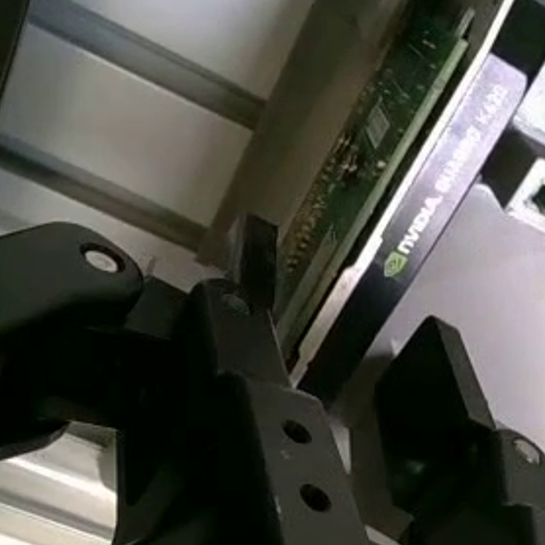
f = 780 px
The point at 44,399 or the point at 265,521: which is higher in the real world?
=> It's the point at 265,521.
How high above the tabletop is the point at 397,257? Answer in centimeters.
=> It's 8.0 centimetres up.
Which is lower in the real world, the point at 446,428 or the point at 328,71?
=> The point at 328,71 is lower.
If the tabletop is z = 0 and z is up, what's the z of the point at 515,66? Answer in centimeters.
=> It's 7.6 centimetres up.
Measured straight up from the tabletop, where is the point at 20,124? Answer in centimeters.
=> Its height is 0.0 centimetres.
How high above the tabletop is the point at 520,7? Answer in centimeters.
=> Its height is 7.6 centimetres.
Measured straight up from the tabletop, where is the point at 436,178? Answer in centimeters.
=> It's 7.9 centimetres up.
